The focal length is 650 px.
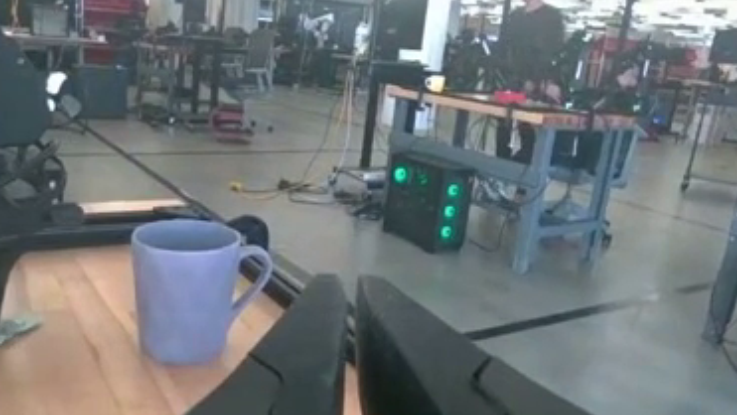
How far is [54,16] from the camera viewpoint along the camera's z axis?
4.90 m

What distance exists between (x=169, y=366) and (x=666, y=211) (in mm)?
5595

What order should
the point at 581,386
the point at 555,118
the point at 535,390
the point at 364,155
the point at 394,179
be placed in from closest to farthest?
the point at 535,390 < the point at 581,386 < the point at 555,118 < the point at 394,179 < the point at 364,155

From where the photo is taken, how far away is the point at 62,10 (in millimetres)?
4924

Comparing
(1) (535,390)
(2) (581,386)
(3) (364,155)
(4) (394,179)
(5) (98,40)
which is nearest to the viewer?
(1) (535,390)

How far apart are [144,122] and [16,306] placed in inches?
205.21

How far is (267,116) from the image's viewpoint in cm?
547.3

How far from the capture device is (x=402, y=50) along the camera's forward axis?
3951 mm

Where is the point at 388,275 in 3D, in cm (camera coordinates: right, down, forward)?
(8.9, 34.0, 329.4)

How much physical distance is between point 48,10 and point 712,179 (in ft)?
17.58

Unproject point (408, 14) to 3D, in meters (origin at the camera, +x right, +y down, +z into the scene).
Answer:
(0.225, -1.160, 3.959)

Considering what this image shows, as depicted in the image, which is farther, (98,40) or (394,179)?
(98,40)

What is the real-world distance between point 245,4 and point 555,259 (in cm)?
341.3

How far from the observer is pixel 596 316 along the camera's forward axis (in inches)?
128.38

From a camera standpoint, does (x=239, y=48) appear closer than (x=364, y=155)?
No

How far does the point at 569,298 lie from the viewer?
10.917 feet

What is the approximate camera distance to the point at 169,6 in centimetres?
544.1

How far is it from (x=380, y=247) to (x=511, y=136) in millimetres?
943

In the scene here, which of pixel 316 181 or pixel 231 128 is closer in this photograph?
pixel 316 181

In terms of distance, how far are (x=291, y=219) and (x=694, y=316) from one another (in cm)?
223.4

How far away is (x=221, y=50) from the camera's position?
210.06 inches

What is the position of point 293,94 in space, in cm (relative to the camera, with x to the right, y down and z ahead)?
(-67.9, -99.8, 567.8)

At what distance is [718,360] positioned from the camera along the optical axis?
2.94 m
